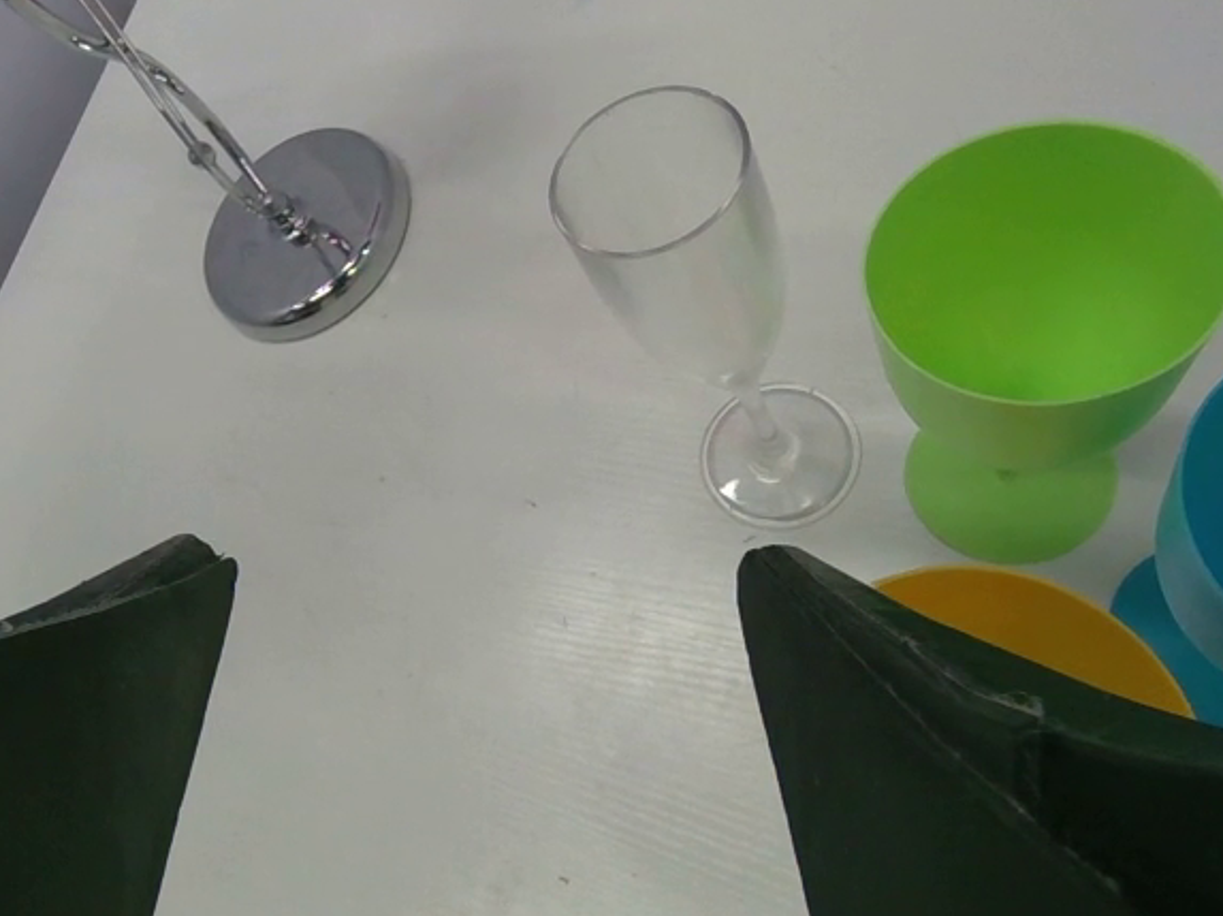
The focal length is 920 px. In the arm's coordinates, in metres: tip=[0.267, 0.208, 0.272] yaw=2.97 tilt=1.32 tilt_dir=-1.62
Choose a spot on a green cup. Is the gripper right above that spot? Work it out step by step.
Green cup: pixel (1053, 246)
Where the gripper would land: (776, 743)
Gap right in the picture ≈ 0.115 m
Gap up in the picture ≈ 0.117 m
Picture right, in the arm's axes = (cos(yaw), sin(yaw)) = (cos(2.97), sin(2.97)) = (-0.985, 0.171)
Picture up, in the arm's axes = (-sin(yaw), cos(yaw)) = (-0.171, -0.985)
Move = gap right · picture right + gap up · picture up = 0.115 · (-0.985, 0.171) + 0.117 · (-0.171, -0.985) = (-0.133, -0.096) m
New position = tip + move = (0.267, 0.208) + (-0.133, -0.096) = (0.134, 0.112) m
Length of the move = √((-0.133)² + (-0.096)²) = 0.164 m
Lined up (within 0.02 m)? 0.164 ≥ 0.02, so no
